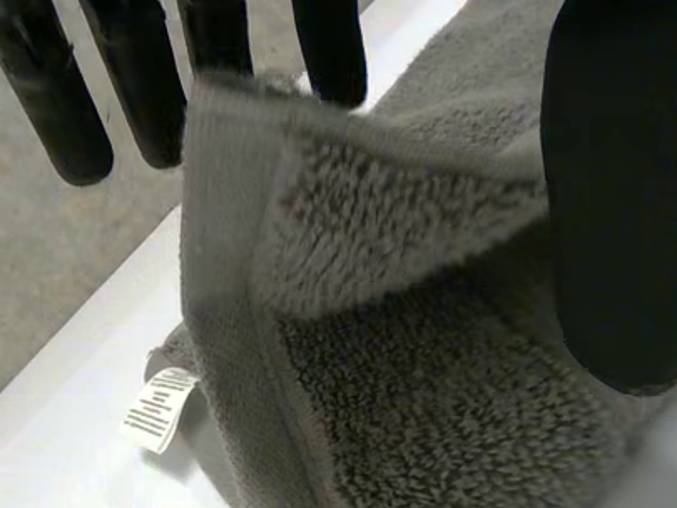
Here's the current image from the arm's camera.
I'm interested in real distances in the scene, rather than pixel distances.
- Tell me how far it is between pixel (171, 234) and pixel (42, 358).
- about 15.7 centimetres
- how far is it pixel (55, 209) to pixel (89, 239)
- about 3.9 centimetres
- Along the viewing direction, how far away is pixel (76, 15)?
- about 56.3 centimetres
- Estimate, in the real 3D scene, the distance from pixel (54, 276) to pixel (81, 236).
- about 4.4 centimetres
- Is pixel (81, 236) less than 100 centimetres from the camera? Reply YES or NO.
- YES
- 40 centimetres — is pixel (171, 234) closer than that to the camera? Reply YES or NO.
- NO
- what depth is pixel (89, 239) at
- about 59.8 centimetres
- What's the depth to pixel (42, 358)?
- about 56.6 centimetres
